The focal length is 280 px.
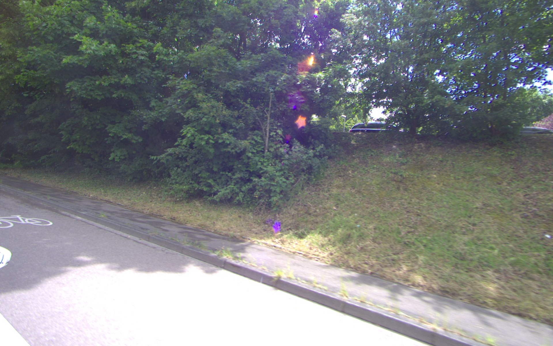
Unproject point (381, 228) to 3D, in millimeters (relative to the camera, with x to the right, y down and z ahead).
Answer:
(2367, 1055, 6509)

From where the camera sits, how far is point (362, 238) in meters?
6.28

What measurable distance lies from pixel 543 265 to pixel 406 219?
8.10ft

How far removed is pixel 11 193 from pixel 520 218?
574 inches

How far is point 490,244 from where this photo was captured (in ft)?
18.5

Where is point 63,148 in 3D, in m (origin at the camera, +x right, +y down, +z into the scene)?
(-10.35, -1.52, 13.75)

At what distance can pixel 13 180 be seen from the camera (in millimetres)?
12141

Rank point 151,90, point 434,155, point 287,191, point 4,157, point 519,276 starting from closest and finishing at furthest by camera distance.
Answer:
point 519,276 < point 287,191 < point 434,155 < point 151,90 < point 4,157

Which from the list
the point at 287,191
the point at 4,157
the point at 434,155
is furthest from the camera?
the point at 4,157

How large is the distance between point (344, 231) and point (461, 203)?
123 inches

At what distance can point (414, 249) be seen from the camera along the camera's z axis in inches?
222

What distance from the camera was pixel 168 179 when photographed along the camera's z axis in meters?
9.73

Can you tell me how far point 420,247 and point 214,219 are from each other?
4.99 m

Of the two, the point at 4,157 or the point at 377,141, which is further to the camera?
the point at 4,157

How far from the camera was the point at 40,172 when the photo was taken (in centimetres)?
1455

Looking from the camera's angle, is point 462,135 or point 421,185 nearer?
point 421,185

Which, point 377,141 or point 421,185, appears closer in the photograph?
point 421,185

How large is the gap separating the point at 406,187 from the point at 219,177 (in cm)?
580

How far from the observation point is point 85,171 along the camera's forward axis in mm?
13855

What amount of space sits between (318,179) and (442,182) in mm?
3579

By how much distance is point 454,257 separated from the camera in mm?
5268

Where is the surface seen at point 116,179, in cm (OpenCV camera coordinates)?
(-704, -4, 1240)

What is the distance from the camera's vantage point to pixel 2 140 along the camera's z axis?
1611 cm
